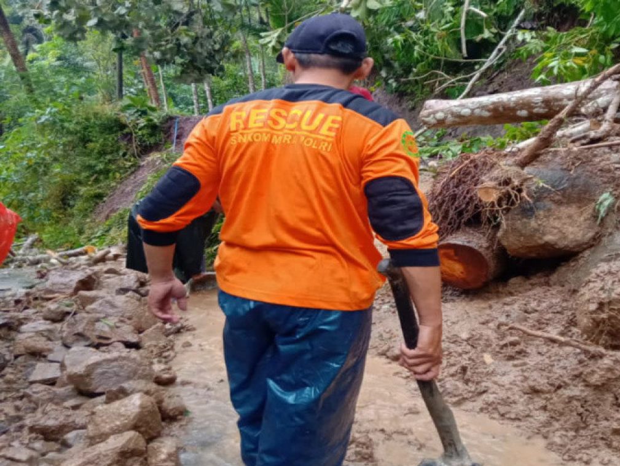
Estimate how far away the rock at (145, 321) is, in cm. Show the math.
Edge pixels: (134, 328), (153, 315)
Physical size ≈ 18.9 cm
Size in pixels = √((153 − 134)² + (328 − 315)²) = 23 px
Focal length ≈ 580 px
Depth = focal length × physical size ÷ size in pixels = 580 × 18.9 ÷ 23 = 476.6 cm
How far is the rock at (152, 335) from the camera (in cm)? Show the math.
Edge pixels: (140, 340), (168, 326)
Physical size ≈ 24.4 cm
Size in pixels = √((168 − 140)² + (340 − 326)²) = 31 px
Depth = focal length × physical size ÷ size in pixels = 580 × 24.4 ÷ 31 = 456.5 cm
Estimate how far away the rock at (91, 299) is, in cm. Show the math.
Edge pixels: (79, 305), (104, 292)
Physical size ≈ 24.0 cm
Size in pixels = √((104 − 79)² + (305 − 292)²) = 28 px
Depth = focal length × physical size ÷ size in pixels = 580 × 24.0 ÷ 28 = 497.1 cm
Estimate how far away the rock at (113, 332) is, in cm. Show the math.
Edge pixels: (91, 331), (139, 335)
Physical size ≈ 35.5 cm
Size in pixels = √((139 − 91)² + (335 − 331)²) = 48 px
Depth = focal length × physical size ÷ size in pixels = 580 × 35.5 ÷ 48 = 429.0 cm
